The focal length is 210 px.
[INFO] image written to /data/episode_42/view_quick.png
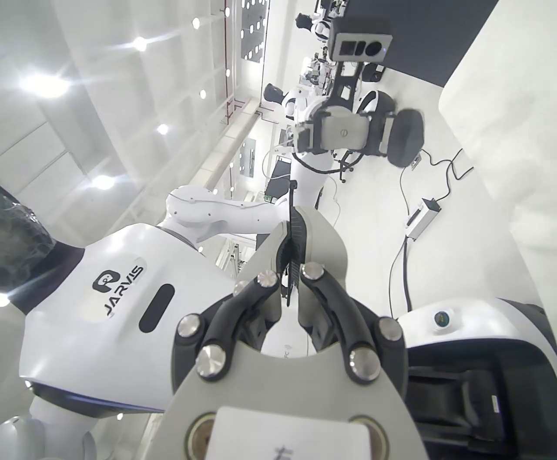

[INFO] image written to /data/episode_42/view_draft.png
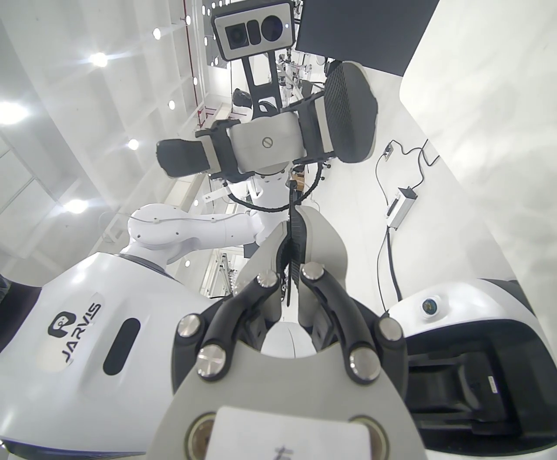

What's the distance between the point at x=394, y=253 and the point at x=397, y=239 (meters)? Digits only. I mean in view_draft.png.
0.10
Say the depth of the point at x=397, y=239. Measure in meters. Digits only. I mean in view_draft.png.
1.37
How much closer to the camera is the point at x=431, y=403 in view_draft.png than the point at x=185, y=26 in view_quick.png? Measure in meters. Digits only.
3.00
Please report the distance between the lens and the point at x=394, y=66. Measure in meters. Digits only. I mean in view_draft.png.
1.23
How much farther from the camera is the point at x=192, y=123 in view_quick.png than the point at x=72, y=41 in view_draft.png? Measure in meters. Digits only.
2.17
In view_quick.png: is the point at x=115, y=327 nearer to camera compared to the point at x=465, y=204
yes
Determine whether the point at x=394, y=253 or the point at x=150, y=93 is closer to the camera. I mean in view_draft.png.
point at x=394, y=253
